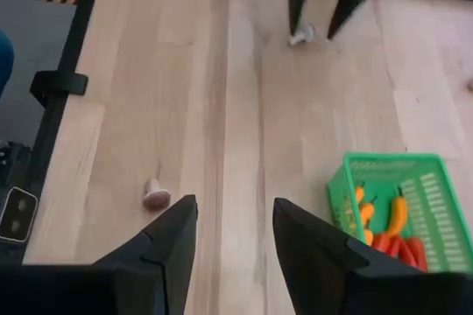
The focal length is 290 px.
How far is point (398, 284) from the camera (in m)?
0.05
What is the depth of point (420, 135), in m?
0.37
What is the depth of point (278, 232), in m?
0.10
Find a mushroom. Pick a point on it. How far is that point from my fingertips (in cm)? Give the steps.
Where the fingertips would meet: at (239, 208), depth ≈ 10.9 cm
Mushroom: at (158, 195), depth ≈ 27.2 cm
Forward = object depth − fingertip depth = 27.2 − 10.9 = 16.3 cm
Right of the fingertips ≈ -6.2 cm
Down from the fingertips ≈ 1.6 cm
Distance = √(forward² + right² + down²) = √(16.3² + (-6.2)² + 1.6²) = 17.5 cm
